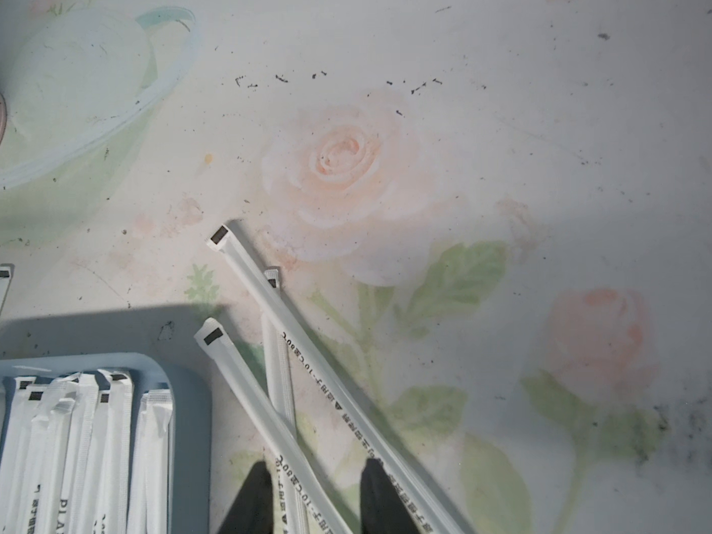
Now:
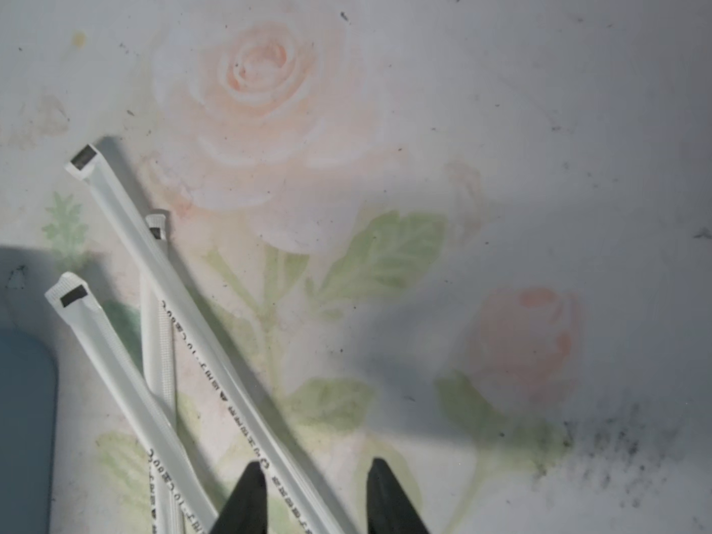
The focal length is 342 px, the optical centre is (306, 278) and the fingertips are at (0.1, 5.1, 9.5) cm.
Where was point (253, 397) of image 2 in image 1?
[362, 406]
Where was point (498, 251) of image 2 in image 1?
[556, 263]
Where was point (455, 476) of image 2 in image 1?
[557, 468]
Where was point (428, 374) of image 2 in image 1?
[513, 375]
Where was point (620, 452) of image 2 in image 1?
out of view
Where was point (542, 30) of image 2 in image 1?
[557, 96]
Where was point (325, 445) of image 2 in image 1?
[429, 447]
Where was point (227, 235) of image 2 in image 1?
[326, 279]
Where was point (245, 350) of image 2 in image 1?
[350, 369]
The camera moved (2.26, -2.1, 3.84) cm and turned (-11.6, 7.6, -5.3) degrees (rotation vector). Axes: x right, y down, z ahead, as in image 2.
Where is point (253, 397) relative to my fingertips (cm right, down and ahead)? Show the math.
Same point in image 1: (362, 406)
Lens distortion: small
Without the rotation = (362, 406) rotated by (11.6, -7.6, 5.3) degrees = (306, 333)
Shift in y = 333 − 397 = -64 px
Pixels from centre = 333 − 278 = 55 px
Depth = (focal length × move down − pixels from centre × move ahead) / shift = (342 × (-2.1) − 55 × 3.84) / (-64) = (-718.2 − 211.2) / (-64) = -929.4 / (-64) = 14.5 cm
Right of the camera ≈ -2.2 cm
Down from the camera ≈ 4.7 cm
From the fingertips = (right, down, depth) − fingertips = (-2.2, 4.7, 14.5) − (0.1, 5.1, 9.5) = (-2.3, -0.4, 5.0) cm
If I closed now, would that point be between the fingertips? no
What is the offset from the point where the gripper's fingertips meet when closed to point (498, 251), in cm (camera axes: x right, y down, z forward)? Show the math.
Same point in image 1: (556, 263)
Lens distortion: small
Without the rotation = (556, 263) rotated by (11.6, -7.6, 5.3) degrees = (500, 216)
Shift in y = 216 − 251 = -35 px
Pixels from centre = 216 − 278 = -62 px
Depth = (focal length × move down − pixels from centre × move ahead) / shift = (342 × (-2.1) − (-62) × 3.84) / (-35) = (-718.2 − (-238.08)) / (-35) = -480.12 / (-35) = 13.7 cm
Right of the camera = (x − centre x) × depth / focal length = (498 − 306) × 13.7 / 342 = 7.7 cm
Down from the camera = (y − centre y) × depth / focal length = (251 − 278) × 13.7 / 342 = -1.1 cm
From the fingertips = (right, down, depth) − fingertips = (7.7, -1.1, 13.7) − (0.1, 5.1, 9.5) = (7.6, -6.2, 4.2) cm
If I closed now, would that point be between the fingertips? no
